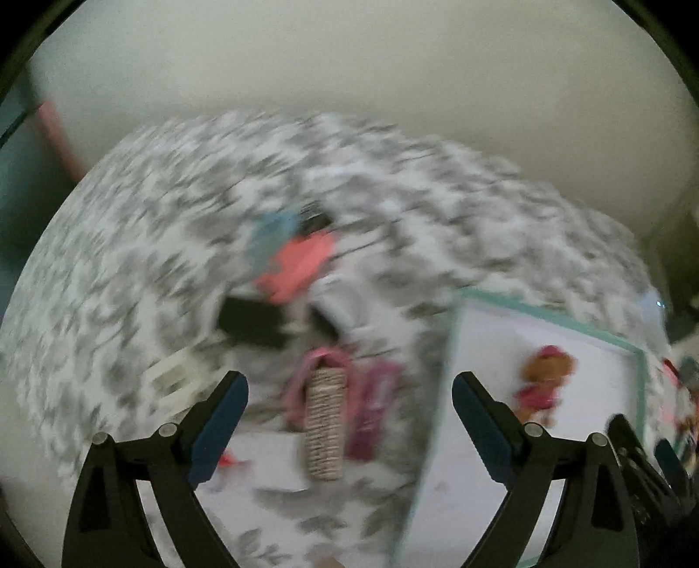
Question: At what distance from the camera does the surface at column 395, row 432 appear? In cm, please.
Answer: 18 cm

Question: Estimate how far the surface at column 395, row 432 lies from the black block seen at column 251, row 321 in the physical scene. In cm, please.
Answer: 13 cm

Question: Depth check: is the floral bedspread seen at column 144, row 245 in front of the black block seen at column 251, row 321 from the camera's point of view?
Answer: nope

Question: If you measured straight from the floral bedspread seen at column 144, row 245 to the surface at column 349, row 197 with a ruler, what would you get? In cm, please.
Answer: 26 cm

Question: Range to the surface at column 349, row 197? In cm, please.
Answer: 28 cm

